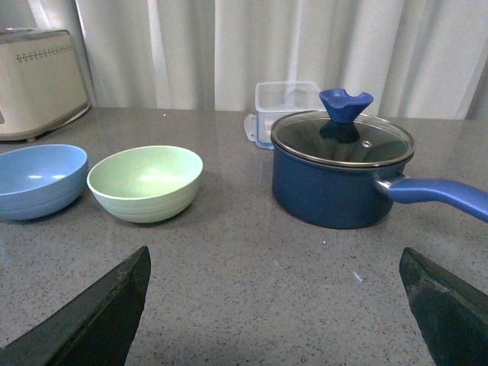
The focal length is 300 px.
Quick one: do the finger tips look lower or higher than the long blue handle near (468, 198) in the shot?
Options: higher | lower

lower

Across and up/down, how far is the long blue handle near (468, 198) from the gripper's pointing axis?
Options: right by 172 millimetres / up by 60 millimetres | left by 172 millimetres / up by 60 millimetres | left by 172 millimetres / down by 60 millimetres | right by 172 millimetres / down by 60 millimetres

right by 172 millimetres / down by 60 millimetres

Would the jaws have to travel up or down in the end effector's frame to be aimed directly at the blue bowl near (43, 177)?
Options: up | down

down

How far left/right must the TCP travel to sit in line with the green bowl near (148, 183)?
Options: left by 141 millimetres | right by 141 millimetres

left by 141 millimetres

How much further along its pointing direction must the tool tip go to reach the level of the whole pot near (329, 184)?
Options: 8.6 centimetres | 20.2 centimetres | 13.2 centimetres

20.2 centimetres

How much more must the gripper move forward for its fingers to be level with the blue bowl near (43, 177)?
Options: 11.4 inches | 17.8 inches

11.4 inches

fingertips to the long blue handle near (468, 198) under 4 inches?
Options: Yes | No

No

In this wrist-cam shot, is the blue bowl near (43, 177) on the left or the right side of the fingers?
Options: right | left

left

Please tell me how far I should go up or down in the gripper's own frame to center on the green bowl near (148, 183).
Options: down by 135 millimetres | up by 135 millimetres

down by 135 millimetres

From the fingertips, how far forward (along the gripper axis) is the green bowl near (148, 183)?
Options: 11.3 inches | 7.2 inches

11.3 inches

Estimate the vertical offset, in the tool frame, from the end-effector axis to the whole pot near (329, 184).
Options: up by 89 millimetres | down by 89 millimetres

down by 89 millimetres

